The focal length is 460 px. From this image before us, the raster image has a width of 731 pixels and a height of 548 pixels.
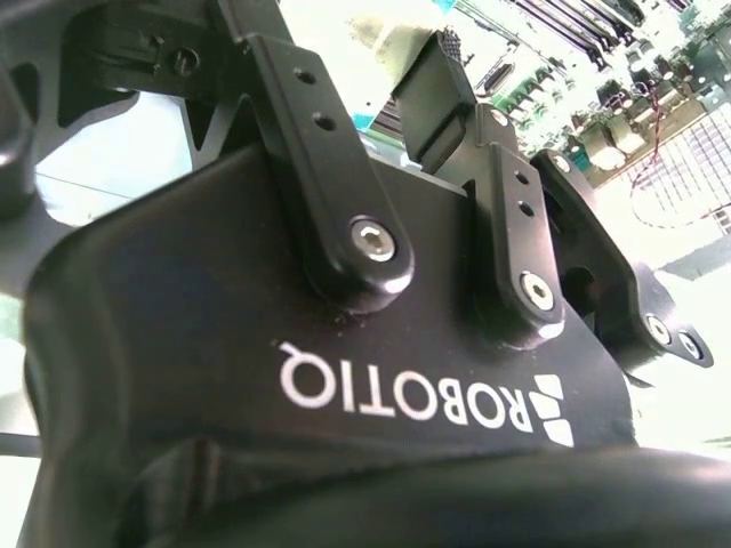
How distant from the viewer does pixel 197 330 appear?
0.222 feet

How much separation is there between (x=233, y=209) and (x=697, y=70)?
0.366m

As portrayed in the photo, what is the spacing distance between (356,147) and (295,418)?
0.190 ft

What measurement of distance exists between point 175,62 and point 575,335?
0.422 ft

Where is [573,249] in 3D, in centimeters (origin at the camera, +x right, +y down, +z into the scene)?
(6.9, -0.7, 14.8)

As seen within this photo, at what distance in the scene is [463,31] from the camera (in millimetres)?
292

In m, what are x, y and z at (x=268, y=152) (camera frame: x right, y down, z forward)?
(-0.020, -0.025, 0.096)

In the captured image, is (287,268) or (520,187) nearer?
(287,268)

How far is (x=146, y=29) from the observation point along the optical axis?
120 mm

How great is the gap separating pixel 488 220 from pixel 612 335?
5.2 centimetres

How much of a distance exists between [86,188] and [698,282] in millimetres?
391

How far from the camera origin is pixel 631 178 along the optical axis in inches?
14.12

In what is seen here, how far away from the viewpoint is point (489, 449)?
0.258 ft

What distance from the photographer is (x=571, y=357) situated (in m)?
0.104

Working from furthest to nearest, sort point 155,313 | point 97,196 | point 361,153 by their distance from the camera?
point 97,196, point 361,153, point 155,313

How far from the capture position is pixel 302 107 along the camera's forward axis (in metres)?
0.097

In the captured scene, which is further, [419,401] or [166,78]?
[166,78]

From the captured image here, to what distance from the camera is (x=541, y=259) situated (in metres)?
0.108

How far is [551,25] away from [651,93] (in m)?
0.101

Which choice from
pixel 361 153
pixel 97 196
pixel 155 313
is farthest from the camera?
pixel 97 196

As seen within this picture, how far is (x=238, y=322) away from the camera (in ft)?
0.235

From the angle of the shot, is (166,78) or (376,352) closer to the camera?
(376,352)

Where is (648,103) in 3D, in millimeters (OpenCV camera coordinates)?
(212, -125, 331)
